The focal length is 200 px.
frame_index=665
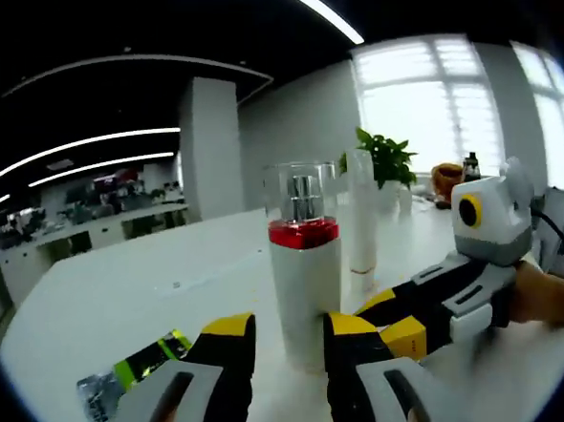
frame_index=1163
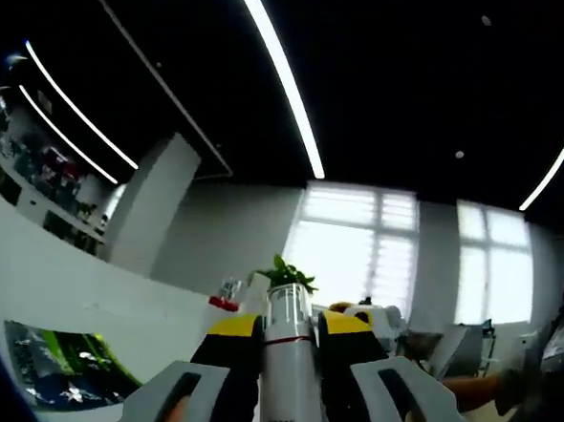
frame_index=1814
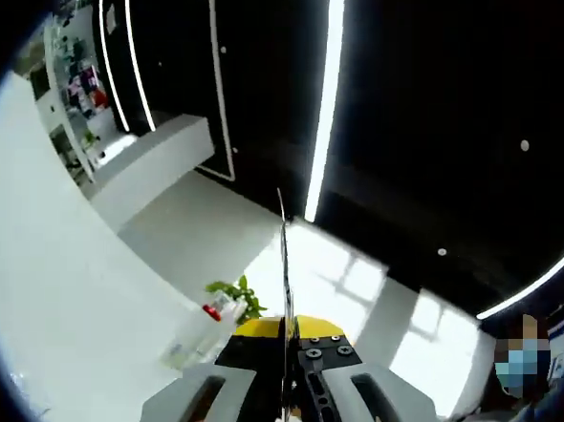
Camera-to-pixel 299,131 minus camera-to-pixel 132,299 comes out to 194.5 cm.
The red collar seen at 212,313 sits 29.1 cm from the camera.
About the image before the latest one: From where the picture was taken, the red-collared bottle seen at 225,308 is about 24.5 cm away.
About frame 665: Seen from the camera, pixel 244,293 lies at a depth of 27.1 cm.
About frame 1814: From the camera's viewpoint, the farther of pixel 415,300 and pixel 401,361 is pixel 415,300.
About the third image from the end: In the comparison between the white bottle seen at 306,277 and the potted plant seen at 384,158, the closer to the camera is the white bottle.
